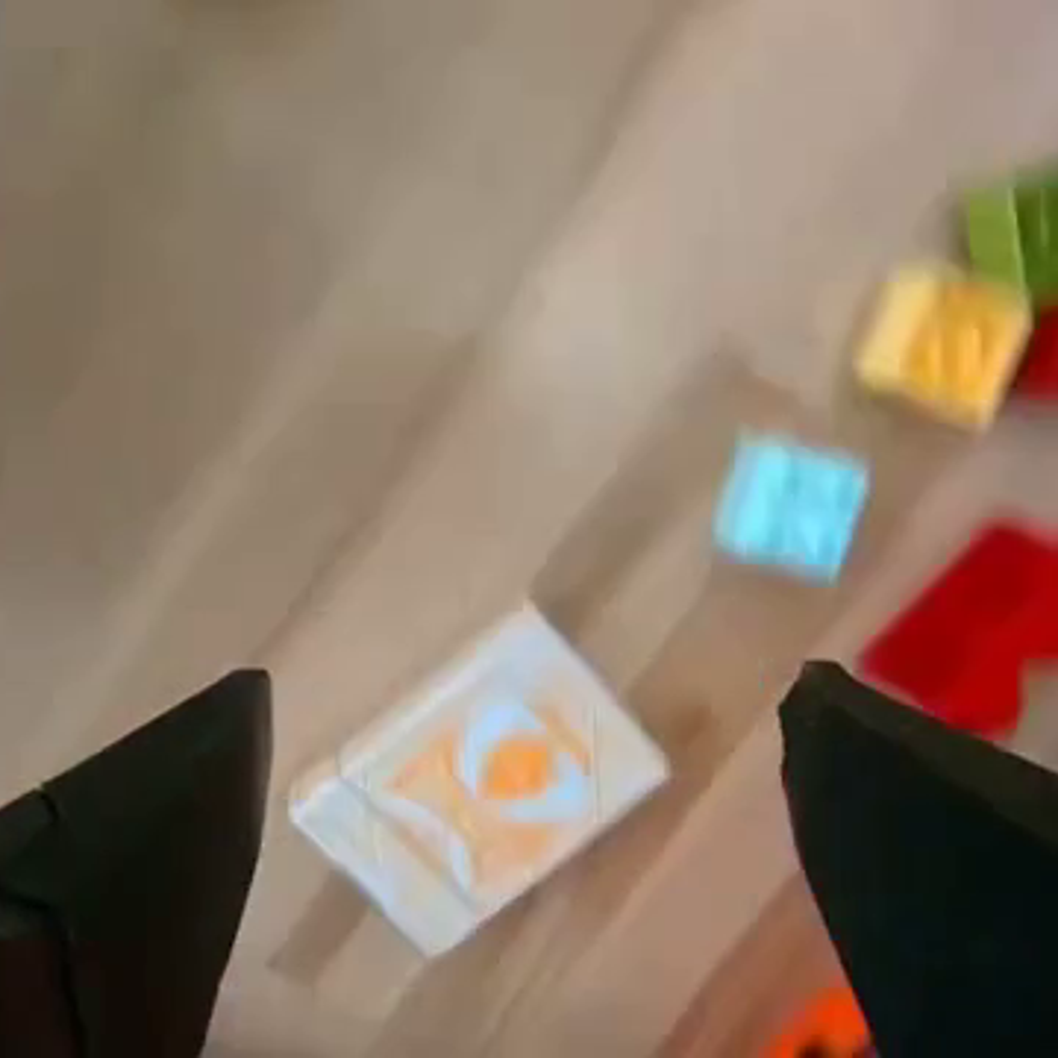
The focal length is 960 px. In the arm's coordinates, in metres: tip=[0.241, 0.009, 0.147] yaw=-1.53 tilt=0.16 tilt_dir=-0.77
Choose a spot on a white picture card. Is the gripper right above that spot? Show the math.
White picture card: pixel (474, 780)
Spot straight below the gripper: (409, 468)
Offset right in the picture ≈ 0.015 m
Offset up in the picture ≈ -0.087 m
Picture right, in the arm's axes = (cos(yaw), sin(yaw)) = (cos(-1.53), sin(-1.53)) = (0.041, -0.999)
Picture up, in the arm's axes = (-sin(yaw), cos(yaw)) = (0.999, 0.041)
Move = offset right × picture right + offset up × picture up = 0.015 × (0.041, -0.999) + (-0.087) × (0.999, 0.041) = (-0.086, -0.019) m
New position = tip + move = (0.241, 0.009) + (-0.086, -0.019) = (0.155, -0.010) m
Distance to move = √((-0.086)² + (-0.019)²) = 0.088 m
Lined up (within 0.02 m)? 0.088 ≥ 0.02, so no
